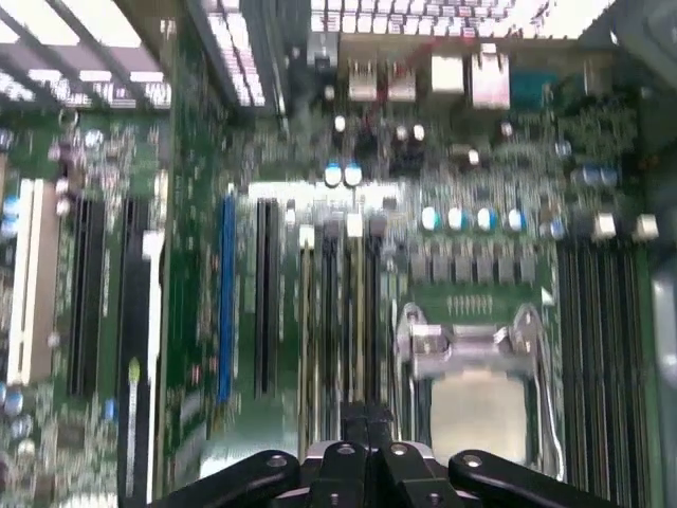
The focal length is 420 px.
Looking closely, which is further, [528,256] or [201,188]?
[528,256]

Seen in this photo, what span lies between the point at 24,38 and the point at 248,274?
119 mm

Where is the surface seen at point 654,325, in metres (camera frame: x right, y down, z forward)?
(0.155, 0.032, 0.202)

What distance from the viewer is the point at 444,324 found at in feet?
0.64

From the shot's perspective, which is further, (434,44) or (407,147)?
(407,147)

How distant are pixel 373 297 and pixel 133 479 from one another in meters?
0.12

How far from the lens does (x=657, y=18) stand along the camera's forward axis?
149mm

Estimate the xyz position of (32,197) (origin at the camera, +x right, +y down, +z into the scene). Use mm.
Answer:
(-133, -27, 181)

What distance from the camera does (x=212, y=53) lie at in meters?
0.15

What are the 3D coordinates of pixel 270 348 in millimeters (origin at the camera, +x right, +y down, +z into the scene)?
(-30, 40, 190)

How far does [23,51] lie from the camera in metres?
0.15

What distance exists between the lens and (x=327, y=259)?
0.19 metres

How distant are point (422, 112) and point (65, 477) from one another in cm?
23.3

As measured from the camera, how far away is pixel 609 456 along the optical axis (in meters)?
0.19

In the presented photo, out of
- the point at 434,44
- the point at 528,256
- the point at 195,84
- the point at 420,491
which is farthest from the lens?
the point at 528,256

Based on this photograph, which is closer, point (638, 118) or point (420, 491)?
point (420, 491)

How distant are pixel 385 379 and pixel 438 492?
0.326 feet

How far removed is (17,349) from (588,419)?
255 mm

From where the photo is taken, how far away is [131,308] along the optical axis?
0.12 meters

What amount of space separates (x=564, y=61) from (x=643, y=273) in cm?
10.8

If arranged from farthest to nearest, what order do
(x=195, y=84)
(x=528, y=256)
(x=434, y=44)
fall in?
1. (x=528, y=256)
2. (x=434, y=44)
3. (x=195, y=84)

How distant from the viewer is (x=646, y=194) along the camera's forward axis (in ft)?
0.68

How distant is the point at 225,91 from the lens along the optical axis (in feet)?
0.58
